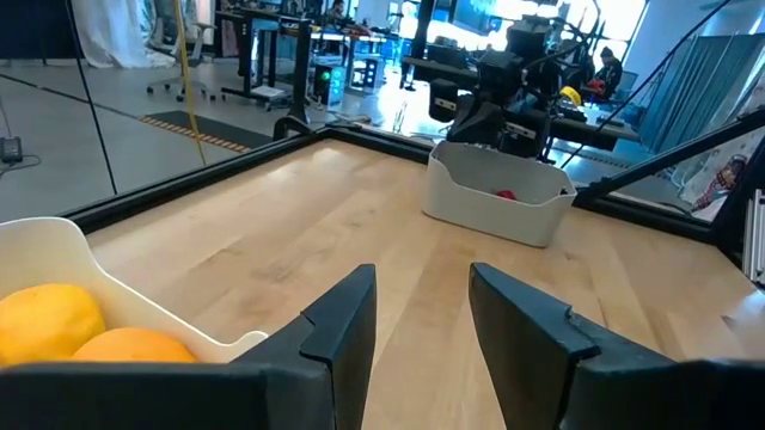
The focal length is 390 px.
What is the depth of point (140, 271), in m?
0.327
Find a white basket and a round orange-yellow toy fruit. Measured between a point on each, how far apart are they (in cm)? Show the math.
White basket: at (471, 171), depth ≈ 60.8 cm
Round orange-yellow toy fruit: at (51, 320), depth ≈ 20.7 cm
Offset in the image plane ≈ 34.2 cm
Depth offset = 60.8 - 20.7 = 40.1 cm
Total distance = √(offset in the image plane² + depth offset²) = √(34.2² + 40.1²) = 52.7 cm
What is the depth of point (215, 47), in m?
4.432
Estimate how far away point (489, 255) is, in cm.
46.7
